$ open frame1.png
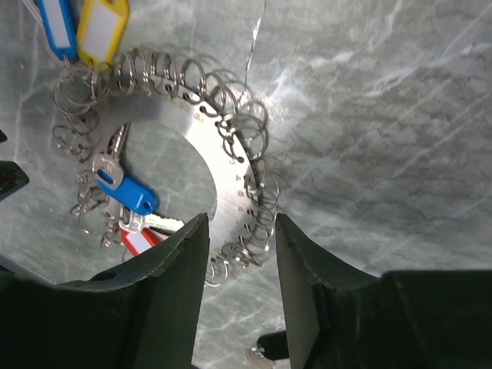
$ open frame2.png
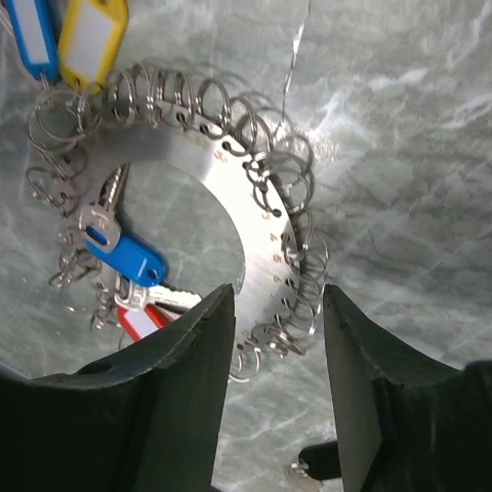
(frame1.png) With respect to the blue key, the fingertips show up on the right side of the frame.
